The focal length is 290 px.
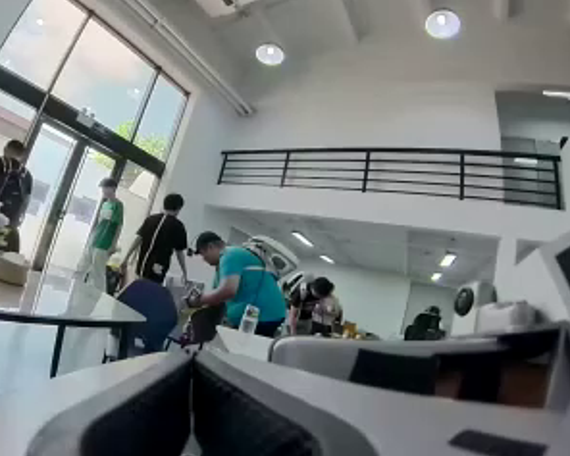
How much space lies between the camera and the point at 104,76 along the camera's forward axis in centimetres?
395.7

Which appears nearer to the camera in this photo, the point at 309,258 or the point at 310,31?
the point at 310,31

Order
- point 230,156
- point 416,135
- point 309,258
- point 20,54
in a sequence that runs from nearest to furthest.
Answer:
1. point 20,54
2. point 416,135
3. point 230,156
4. point 309,258

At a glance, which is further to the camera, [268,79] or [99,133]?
[268,79]

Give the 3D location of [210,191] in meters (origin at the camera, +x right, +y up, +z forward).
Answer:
(-1.619, 0.818, 6.317)

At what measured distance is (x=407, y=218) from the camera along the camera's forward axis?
4845mm

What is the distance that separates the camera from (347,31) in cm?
548.3

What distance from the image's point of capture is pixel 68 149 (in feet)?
11.727

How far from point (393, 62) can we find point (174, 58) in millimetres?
4374

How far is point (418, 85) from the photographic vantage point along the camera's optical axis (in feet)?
17.199

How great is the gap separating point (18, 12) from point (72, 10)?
1.138 m

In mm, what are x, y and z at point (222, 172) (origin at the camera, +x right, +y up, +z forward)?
(-1384, 1279, 6469)

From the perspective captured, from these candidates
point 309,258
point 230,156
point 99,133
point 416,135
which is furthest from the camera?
point 309,258

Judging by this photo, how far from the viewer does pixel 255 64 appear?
6644mm

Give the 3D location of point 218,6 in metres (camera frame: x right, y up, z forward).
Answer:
(-0.889, 3.781, 4.119)

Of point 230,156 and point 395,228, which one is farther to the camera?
point 230,156

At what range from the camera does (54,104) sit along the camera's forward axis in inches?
125.54

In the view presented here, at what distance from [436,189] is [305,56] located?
160.88 inches

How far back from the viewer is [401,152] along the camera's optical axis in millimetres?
5122

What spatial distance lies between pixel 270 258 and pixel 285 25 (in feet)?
17.797

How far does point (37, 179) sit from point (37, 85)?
57.79 inches

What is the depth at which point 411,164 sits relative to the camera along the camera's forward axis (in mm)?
5031

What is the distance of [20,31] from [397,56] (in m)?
6.740
